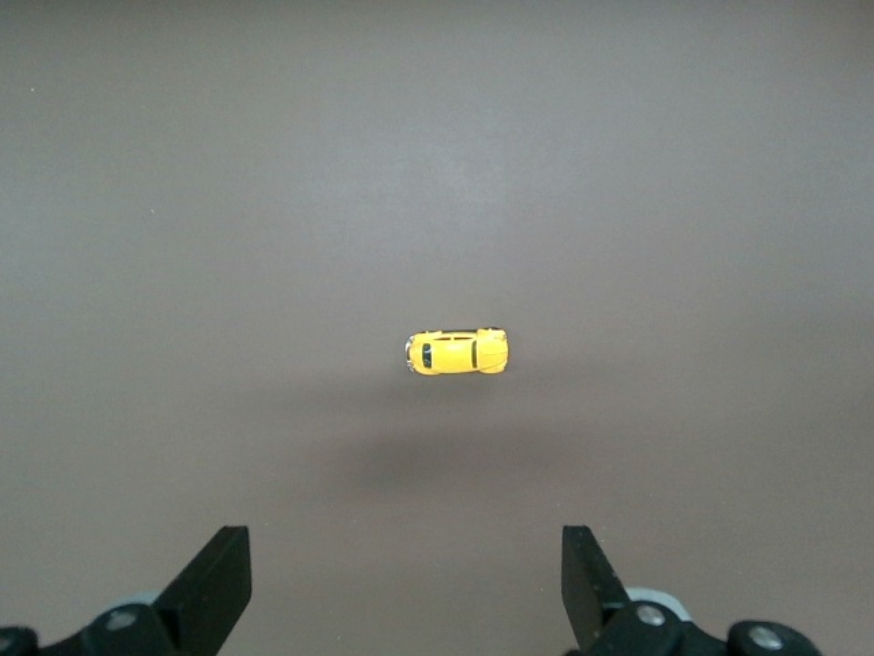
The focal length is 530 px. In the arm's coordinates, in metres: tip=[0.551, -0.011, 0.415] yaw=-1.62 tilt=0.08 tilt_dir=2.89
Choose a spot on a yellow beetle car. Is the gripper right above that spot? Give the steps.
Yellow beetle car: at (478, 349)
Going straight down, the gripper lands at: (438, 327)
Error right in the picture ≈ 0.043 m
Error up in the picture ≈ -0.020 m
Picture right, in the arm's axes = (cos(yaw), sin(yaw)) = (cos(-1.62), sin(-1.62)) = (-0.049, -0.999)
Picture up, in the arm's axes = (-sin(yaw), cos(yaw)) = (0.999, -0.049)
Move = error right × picture right + error up × picture up = 0.043 × (-0.049, -0.999) + (-0.020) × (0.999, -0.049) = (-0.022, -0.042) m
Target = tip + move = (0.551, -0.011) + (-0.022, -0.042) = (0.529, -0.053) m
Length of the move = √((-0.022)² + (-0.042)²) = 0.047 m
Lined up (within 0.02 m)? 0.047 ≥ 0.02, so no
